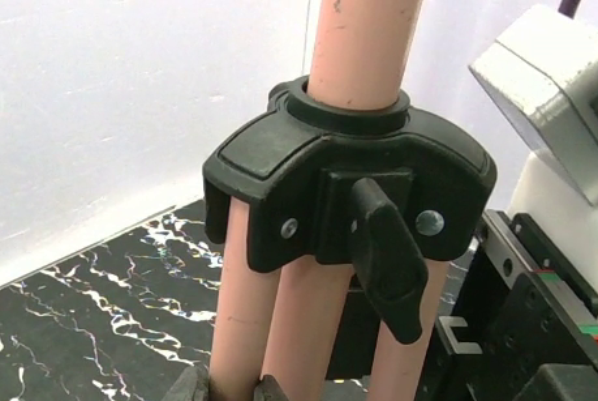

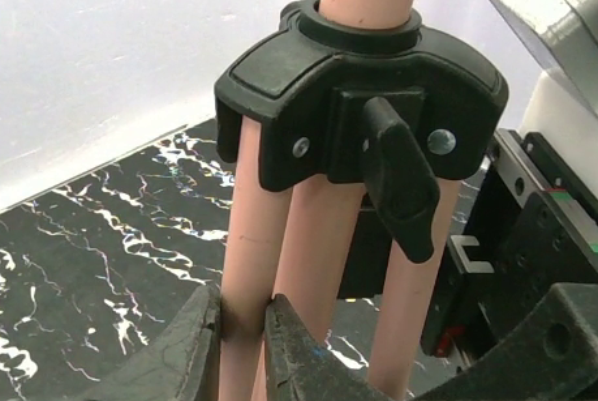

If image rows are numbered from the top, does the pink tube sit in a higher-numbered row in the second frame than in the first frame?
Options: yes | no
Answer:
no
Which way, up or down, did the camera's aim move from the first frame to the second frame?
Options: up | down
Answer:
down
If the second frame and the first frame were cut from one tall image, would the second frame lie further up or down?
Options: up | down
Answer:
down
